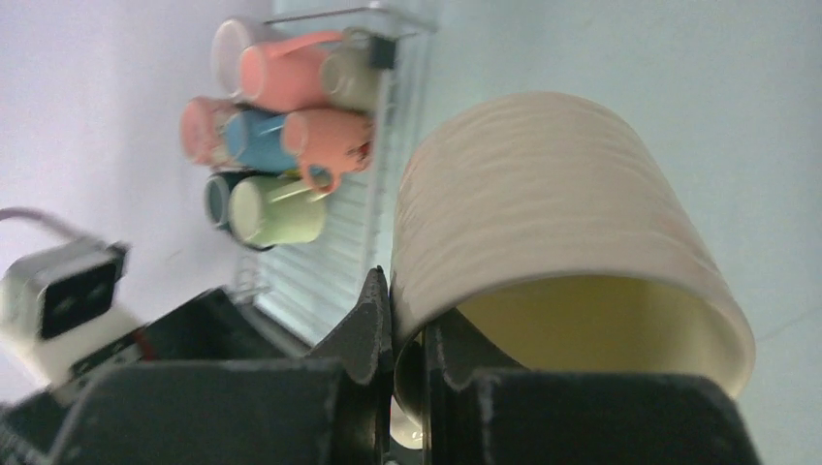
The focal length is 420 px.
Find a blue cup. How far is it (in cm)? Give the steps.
Location: (252, 126)
Opposite edges: (250, 109), (266, 172)
Size in the image = sqrt((266 - 250)^2 + (172 - 109)^2) = 65 px
Actual size: about 7.2 cm
Distance = focal length * actual size / size in the image = 420 * 7.2 / 65 = 46.5 cm
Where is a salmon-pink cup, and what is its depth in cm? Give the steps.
Location: (327, 133)
Opposite edges: (287, 151), (370, 151)
Size in the image = 370 - 287 = 83 px
Actual size: about 8.7 cm
Distance = focal length * actual size / size in the image = 420 * 8.7 / 83 = 44.0 cm
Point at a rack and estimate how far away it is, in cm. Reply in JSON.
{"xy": [298, 280], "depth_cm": 68.1}
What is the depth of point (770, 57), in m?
0.273
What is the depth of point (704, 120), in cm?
29.9
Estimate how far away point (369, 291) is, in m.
0.119
